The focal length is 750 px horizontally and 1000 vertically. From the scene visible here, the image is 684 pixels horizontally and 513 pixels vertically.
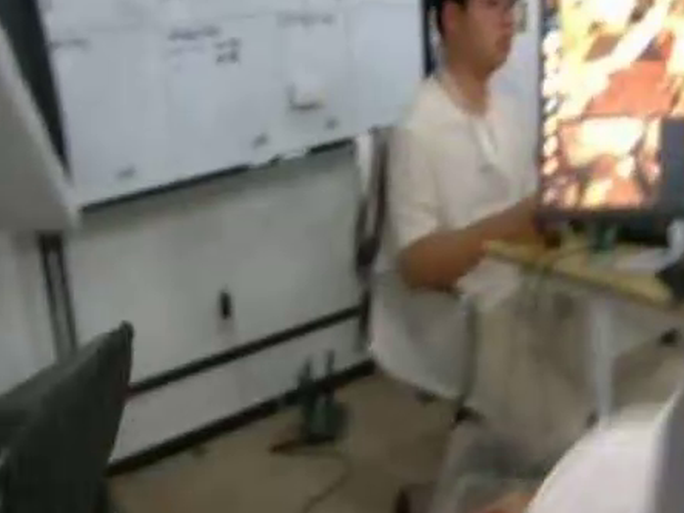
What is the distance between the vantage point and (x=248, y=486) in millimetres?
2741

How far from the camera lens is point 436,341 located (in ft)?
6.500

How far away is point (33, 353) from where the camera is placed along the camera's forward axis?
2.643 metres

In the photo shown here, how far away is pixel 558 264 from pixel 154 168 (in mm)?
1606

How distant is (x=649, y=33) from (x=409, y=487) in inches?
62.81

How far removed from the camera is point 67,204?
146.6cm

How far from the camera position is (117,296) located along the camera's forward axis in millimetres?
2779

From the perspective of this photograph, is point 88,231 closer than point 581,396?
No

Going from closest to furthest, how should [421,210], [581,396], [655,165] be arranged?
[655,165] < [581,396] < [421,210]

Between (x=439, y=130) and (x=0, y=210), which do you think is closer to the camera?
(x=0, y=210)

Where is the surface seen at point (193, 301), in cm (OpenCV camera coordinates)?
(-57.4, 13.4, 293.5)

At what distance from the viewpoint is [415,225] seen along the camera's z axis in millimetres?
1947

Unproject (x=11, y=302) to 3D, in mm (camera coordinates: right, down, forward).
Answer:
(-1137, 123, 2606)

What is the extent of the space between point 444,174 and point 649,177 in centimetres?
73.4

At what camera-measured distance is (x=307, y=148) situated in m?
2.963

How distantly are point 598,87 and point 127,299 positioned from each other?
6.428 feet

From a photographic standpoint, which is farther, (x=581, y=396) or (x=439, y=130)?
(x=439, y=130)

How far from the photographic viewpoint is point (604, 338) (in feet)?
4.647

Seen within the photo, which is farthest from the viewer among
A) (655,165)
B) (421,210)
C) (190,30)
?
(190,30)

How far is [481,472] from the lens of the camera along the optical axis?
737mm

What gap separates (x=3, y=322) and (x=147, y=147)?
0.672 metres

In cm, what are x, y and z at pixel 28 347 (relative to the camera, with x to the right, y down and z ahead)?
(-110.1, 24.3, 264.5)

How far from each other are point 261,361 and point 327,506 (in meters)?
0.670
